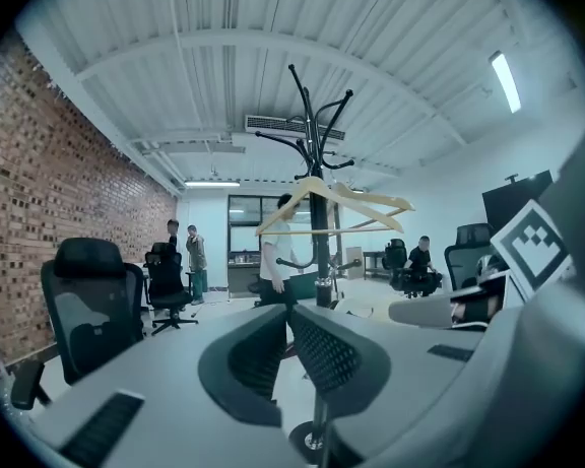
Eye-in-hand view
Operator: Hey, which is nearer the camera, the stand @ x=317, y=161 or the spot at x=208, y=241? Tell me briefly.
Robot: The stand @ x=317, y=161, I think.
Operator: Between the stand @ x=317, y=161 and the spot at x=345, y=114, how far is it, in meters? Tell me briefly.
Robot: Approximately 3.06 meters.
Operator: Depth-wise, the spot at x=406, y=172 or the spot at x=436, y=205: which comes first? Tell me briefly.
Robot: The spot at x=436, y=205, I think.
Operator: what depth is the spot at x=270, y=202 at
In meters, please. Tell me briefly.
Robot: Roughly 6.36 meters from the viewpoint.
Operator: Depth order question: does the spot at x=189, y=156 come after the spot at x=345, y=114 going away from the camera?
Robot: yes
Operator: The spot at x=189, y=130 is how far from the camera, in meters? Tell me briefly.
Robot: Roughly 2.38 meters from the viewpoint.
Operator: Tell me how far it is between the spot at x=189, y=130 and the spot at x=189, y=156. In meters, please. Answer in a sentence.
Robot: It's about 1.29 meters.
